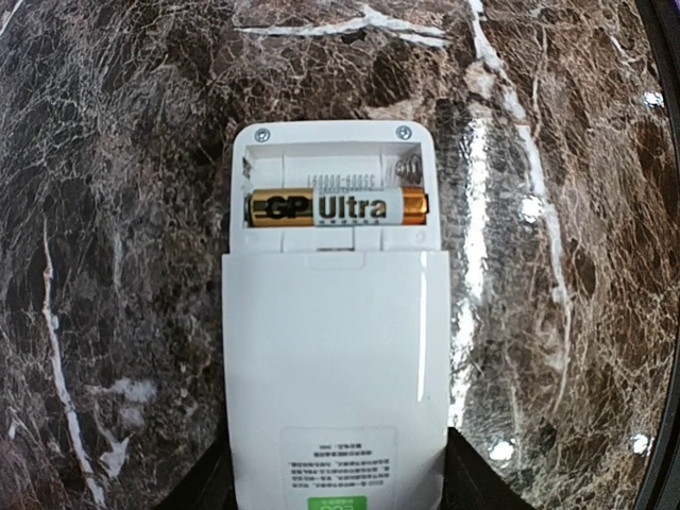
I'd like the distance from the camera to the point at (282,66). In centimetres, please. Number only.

10.6

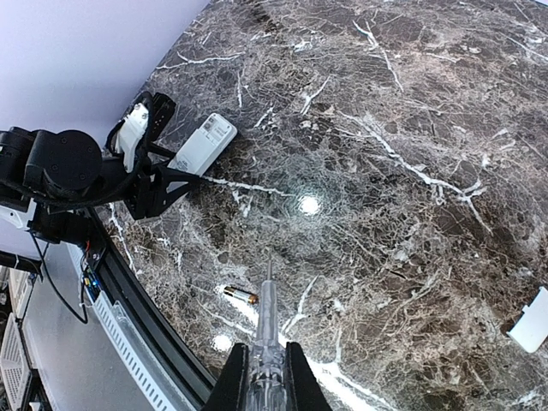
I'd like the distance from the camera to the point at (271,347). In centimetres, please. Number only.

8.7

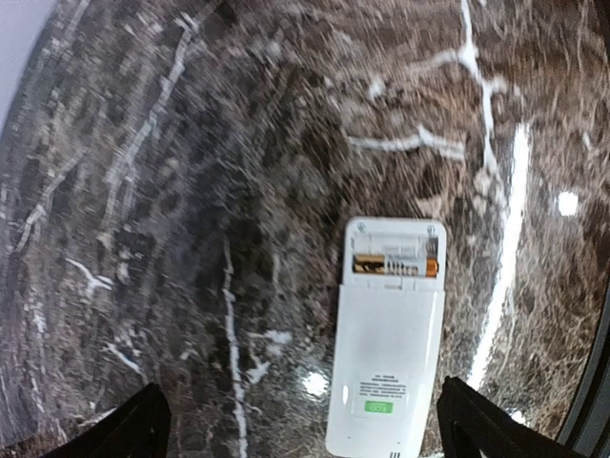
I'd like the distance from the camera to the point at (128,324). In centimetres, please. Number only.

22.5

